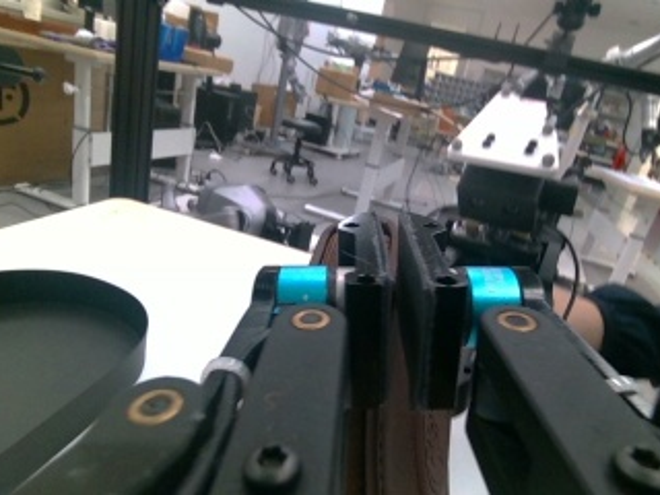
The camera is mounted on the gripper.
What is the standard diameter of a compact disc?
A standard compact disc has a diameter of 12 centimetres.
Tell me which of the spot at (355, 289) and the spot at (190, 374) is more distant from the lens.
spot at (190, 374)
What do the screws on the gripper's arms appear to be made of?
The screws appear to be made of metal.
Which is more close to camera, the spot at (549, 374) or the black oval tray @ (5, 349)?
spot at (549, 374)
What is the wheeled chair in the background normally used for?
It is normally used for sitting on, typically while working at a desk or bench.
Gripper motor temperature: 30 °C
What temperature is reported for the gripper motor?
The reported gripper motor temperature is 30 °C.
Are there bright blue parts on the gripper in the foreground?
Yes, there are bright blue parts on both sides of the gripper.
